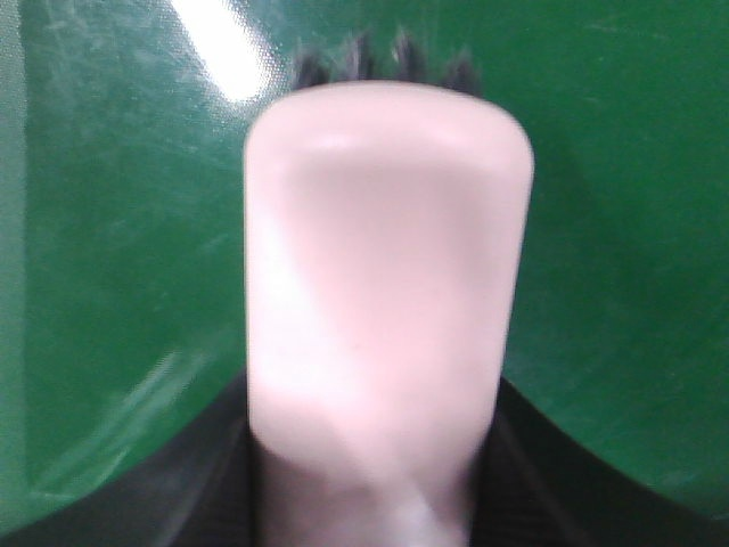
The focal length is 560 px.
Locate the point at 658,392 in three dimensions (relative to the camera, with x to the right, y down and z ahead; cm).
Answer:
(11.6, 5.4, 22.3)

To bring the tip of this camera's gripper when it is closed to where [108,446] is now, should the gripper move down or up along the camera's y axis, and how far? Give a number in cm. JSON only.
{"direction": "down", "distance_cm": 5.3}

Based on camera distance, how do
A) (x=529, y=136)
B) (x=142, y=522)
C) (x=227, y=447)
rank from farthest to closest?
(x=529, y=136)
(x=227, y=447)
(x=142, y=522)

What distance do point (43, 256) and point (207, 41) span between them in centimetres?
10.7

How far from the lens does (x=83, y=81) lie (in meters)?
0.200

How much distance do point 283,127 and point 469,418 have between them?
0.056 m

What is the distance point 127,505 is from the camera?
0.068 m

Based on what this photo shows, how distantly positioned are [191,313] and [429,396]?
0.513ft

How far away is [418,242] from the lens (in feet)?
0.269

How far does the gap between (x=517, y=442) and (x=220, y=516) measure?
4.8 centimetres

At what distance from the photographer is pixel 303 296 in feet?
0.283

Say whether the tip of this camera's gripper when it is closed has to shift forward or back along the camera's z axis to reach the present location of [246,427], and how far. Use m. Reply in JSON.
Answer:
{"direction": "back", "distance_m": 0.022}

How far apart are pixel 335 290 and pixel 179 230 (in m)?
0.146

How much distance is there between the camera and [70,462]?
252 mm

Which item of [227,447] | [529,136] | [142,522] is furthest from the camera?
[529,136]

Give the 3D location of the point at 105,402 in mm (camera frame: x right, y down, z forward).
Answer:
(-109, 63, 241)

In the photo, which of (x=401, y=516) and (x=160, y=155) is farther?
(x=160, y=155)

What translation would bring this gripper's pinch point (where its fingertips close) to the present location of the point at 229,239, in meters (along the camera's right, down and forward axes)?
(-0.051, -0.036, 0.094)

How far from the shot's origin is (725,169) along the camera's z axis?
0.639 ft

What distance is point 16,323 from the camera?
9.13 inches

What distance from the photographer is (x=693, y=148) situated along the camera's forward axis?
0.193m

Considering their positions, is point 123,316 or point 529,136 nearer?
point 529,136

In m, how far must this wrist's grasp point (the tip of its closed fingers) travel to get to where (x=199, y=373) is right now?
0.133

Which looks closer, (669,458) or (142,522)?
(142,522)

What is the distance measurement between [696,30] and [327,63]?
0.120m

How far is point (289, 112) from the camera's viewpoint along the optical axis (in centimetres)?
8.1

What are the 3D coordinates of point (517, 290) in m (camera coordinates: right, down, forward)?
(0.058, 0.013, 0.212)
